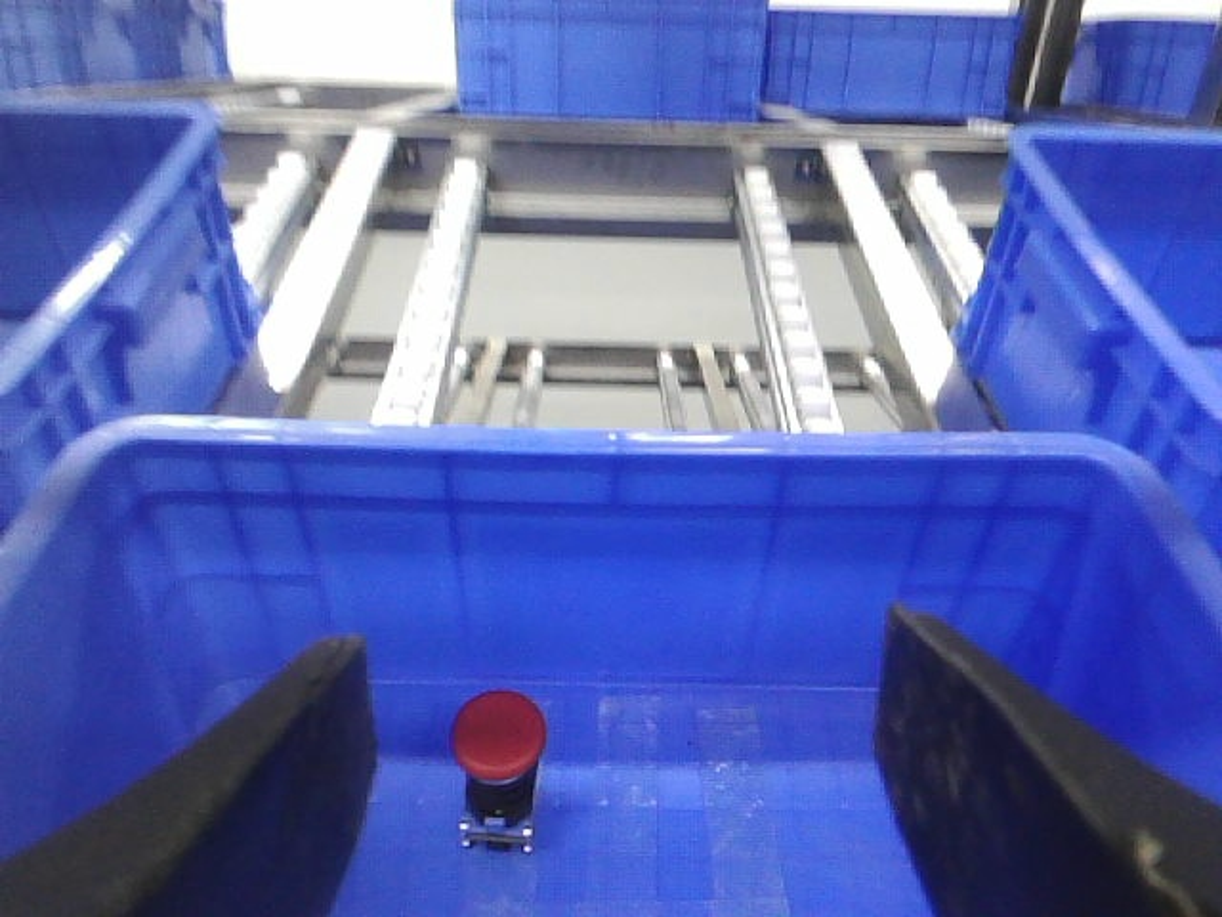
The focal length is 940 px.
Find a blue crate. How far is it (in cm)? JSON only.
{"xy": [545, 58], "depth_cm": 129.5}
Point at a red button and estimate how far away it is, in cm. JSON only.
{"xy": [499, 736], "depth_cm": 37.7}
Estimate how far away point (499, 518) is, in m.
0.40
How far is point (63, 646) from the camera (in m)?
0.35
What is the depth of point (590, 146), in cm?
99.3
